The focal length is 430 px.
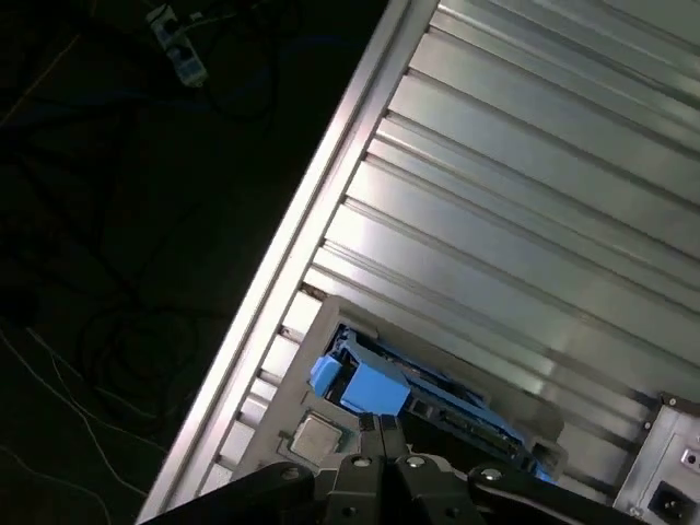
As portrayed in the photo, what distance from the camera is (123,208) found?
3.918ft

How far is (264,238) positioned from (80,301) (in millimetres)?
546

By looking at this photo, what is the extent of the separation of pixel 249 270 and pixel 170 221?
0.859ft

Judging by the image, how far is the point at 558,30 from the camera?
0.357 meters

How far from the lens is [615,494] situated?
1.135 feet

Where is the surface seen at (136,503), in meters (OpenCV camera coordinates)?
(-0.600, 0.660, 1.200)

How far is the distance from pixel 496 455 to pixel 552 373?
0.181m

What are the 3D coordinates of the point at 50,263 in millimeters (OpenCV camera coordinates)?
(-837, -15, 1198)

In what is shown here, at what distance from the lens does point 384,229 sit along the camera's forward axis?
0.356 metres

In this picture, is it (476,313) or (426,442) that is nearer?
(426,442)

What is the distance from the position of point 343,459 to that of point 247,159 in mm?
1172

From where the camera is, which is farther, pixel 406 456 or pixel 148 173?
pixel 148 173

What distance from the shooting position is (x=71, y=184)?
1.192 metres

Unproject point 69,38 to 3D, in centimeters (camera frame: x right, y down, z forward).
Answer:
(-78.9, -64.6, 120.2)

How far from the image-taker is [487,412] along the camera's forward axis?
25.2 centimetres

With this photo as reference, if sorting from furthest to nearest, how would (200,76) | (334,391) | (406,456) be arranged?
(200,76)
(334,391)
(406,456)

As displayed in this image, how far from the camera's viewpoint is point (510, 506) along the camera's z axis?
0.102 m

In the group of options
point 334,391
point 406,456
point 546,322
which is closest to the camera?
point 406,456

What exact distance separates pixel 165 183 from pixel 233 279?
1.077 feet

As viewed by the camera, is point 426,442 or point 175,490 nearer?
point 426,442

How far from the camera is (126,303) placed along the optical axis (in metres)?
1.197

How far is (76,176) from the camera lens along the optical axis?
1.191 metres

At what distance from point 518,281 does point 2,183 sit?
1410 millimetres
